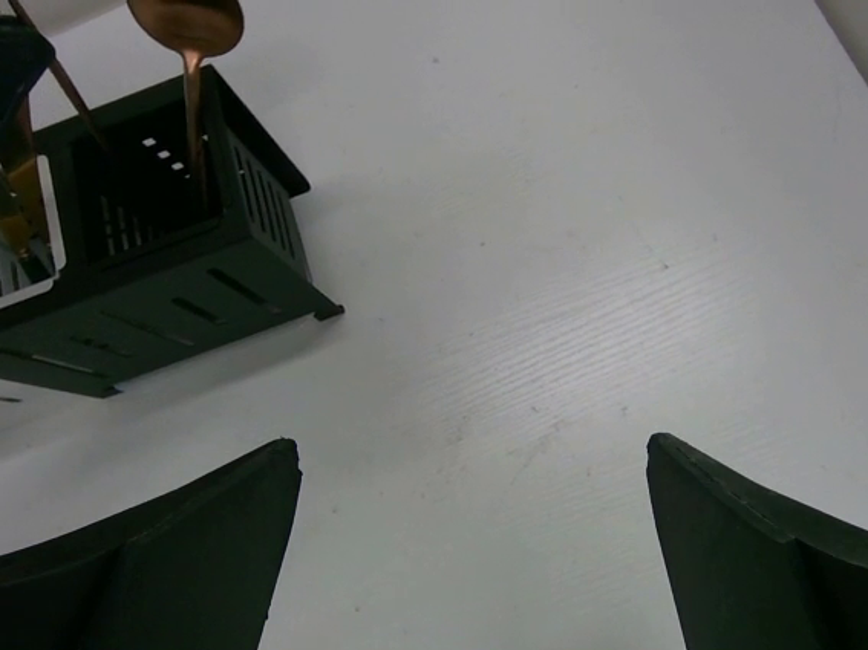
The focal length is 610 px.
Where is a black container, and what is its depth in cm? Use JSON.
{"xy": [164, 282], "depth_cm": 30.7}
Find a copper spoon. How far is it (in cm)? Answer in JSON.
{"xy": [199, 29], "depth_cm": 27.9}
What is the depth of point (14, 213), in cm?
32.3
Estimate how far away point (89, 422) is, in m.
0.427
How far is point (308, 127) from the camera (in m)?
0.453
